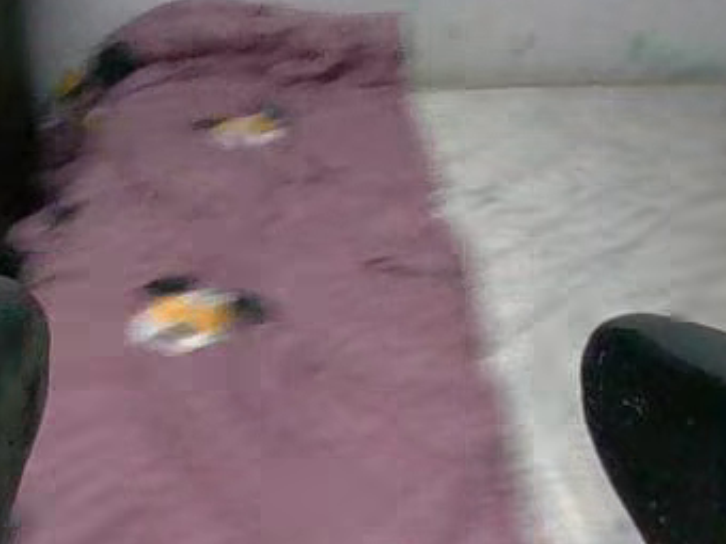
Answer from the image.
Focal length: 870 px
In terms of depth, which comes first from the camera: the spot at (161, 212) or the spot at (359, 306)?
spot at (359, 306)
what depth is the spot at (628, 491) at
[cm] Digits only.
9.9
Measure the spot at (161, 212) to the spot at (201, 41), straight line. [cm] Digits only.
44.3
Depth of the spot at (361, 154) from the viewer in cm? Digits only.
105.9
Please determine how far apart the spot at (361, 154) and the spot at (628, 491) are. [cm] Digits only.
97.6
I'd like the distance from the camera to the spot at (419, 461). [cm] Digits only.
58.3
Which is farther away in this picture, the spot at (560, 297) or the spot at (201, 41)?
spot at (201, 41)
